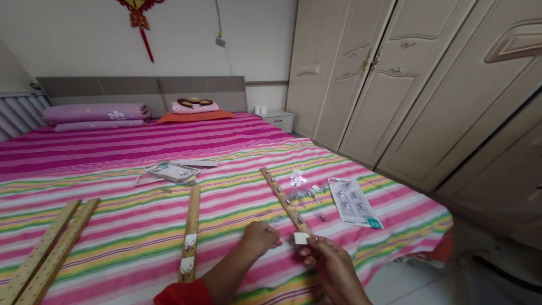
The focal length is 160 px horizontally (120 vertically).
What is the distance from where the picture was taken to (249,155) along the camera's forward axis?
0.823m

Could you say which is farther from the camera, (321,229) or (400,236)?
(400,236)

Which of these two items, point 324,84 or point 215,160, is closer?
point 215,160

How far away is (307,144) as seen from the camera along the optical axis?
1008mm

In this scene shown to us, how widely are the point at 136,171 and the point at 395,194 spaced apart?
1.032 metres

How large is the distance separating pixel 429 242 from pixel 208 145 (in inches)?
42.39

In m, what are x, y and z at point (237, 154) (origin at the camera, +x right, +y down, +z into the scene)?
(-0.181, 0.014, 0.831)

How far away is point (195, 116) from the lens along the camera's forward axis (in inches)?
58.04

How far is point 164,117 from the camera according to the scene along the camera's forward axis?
4.563 ft

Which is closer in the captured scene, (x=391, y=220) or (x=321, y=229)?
(x=321, y=229)

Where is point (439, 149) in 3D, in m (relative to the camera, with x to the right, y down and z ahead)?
(1.088, -0.026, 1.192)

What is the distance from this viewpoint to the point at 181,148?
0.910 metres

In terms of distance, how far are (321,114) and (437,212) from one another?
1.651 m

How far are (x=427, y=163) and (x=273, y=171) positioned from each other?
1225mm

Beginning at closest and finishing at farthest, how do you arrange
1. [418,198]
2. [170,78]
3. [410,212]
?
[410,212] < [418,198] < [170,78]

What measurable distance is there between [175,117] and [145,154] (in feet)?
2.633

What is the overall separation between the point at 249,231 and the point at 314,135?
6.789 feet

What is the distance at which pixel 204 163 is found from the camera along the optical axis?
703mm

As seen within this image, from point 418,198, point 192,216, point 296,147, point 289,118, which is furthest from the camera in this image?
point 289,118

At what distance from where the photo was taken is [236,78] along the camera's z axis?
1.802 meters

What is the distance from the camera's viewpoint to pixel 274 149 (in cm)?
89.6

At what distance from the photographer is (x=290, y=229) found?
450 millimetres

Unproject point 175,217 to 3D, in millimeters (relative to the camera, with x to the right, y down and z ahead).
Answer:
(-284, 257, 434)
